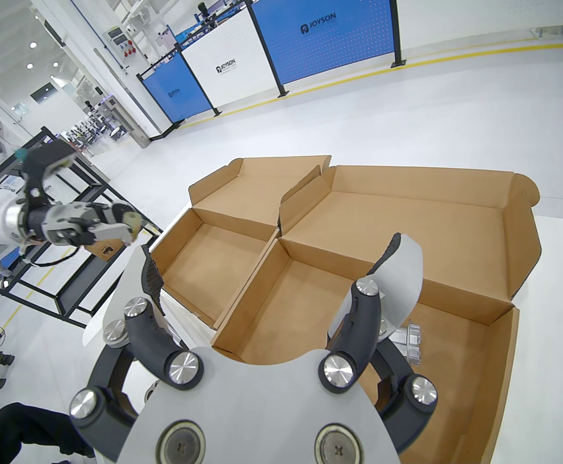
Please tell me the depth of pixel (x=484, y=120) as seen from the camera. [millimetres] 1244 millimetres, roughly.
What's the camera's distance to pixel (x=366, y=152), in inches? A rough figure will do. Roughly 60 inches from the viewpoint.
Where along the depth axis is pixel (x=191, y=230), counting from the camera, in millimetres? I'd estimate 613 millimetres.
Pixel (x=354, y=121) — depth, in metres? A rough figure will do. The camera is 1.87 metres from pixel (x=354, y=121).
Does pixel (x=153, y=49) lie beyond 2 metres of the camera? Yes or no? Yes
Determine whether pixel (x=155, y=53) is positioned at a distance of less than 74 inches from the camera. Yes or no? No
